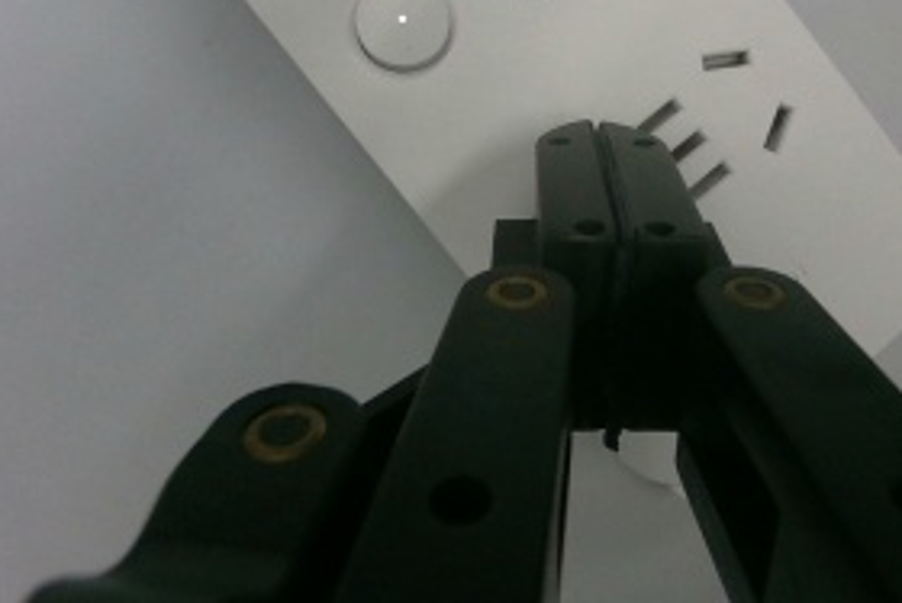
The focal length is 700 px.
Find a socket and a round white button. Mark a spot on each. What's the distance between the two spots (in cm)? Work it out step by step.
Socket: at (716, 120), depth ≈ 11.1 cm
Round white button: at (404, 20), depth ≈ 10.5 cm
Gap across the image ≈ 5.1 cm
Depth gap = 11.1 - 10.5 = 0.6 cm
Distance = √(gap across the image² + depth gap²) = √(5.1² + 0.6²) = 5.1 cm
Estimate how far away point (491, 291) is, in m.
0.076
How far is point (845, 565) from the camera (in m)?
0.050
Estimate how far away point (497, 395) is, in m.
0.062
